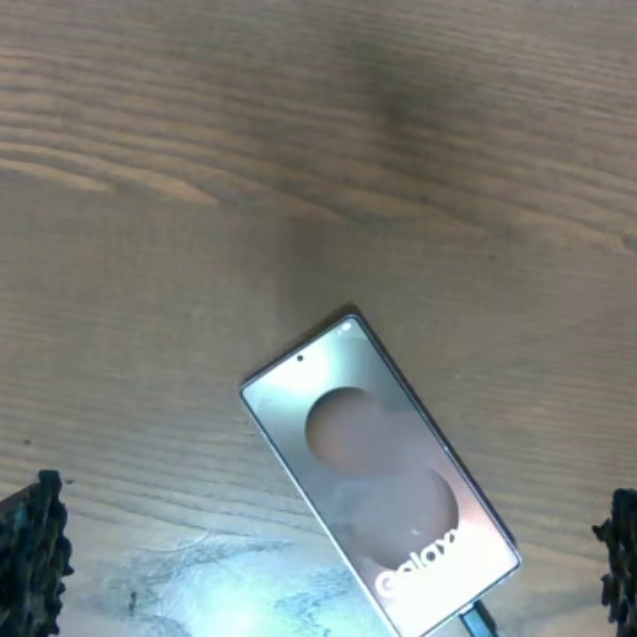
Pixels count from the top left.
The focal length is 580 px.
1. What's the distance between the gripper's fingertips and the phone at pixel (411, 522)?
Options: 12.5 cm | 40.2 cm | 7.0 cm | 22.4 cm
22.4 cm
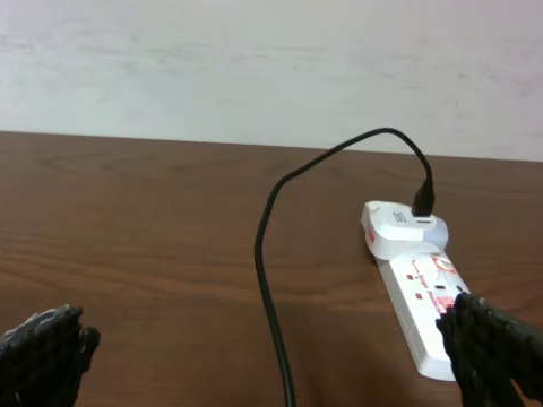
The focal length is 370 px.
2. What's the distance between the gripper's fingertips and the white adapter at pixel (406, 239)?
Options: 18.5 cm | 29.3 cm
29.3 cm
